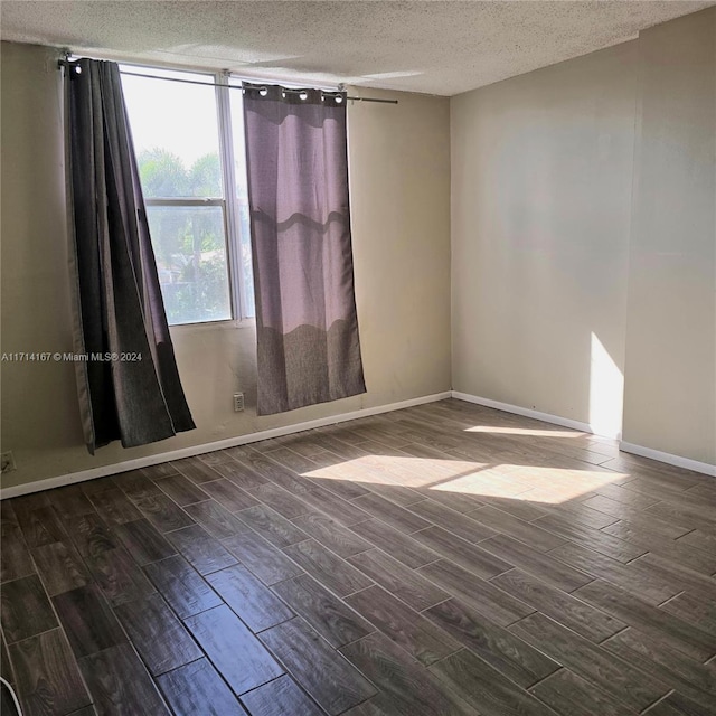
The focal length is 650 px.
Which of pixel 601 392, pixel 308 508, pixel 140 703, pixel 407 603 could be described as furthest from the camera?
pixel 601 392

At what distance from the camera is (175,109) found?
3848 mm

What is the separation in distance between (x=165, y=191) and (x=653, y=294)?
289 cm

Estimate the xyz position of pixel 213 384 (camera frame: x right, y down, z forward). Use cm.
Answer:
(-94, 17, 420)

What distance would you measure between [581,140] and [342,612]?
3.27 meters

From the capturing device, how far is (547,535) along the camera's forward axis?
2902 mm

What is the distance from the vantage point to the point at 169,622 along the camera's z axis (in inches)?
92.2

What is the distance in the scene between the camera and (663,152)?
3502 mm

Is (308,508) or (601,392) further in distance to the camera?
(601,392)

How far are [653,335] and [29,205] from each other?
3.50 m

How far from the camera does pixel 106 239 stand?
11.6ft

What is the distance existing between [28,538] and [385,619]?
5.94 feet

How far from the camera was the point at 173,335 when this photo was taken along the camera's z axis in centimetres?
400

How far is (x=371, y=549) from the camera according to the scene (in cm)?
284

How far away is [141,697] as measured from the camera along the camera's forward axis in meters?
1.96

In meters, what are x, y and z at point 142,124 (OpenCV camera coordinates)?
(-1.24, -1.35, 3.74)

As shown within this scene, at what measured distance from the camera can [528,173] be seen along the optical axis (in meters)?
4.52

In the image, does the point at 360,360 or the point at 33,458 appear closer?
the point at 33,458

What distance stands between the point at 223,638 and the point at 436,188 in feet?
12.5

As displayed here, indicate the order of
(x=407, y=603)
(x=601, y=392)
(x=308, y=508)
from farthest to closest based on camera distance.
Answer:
(x=601, y=392) > (x=308, y=508) > (x=407, y=603)

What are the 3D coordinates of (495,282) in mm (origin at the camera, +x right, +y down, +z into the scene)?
(1036, -571, 4906)

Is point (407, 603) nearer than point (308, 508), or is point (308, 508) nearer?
point (407, 603)

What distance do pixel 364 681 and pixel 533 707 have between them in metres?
0.50
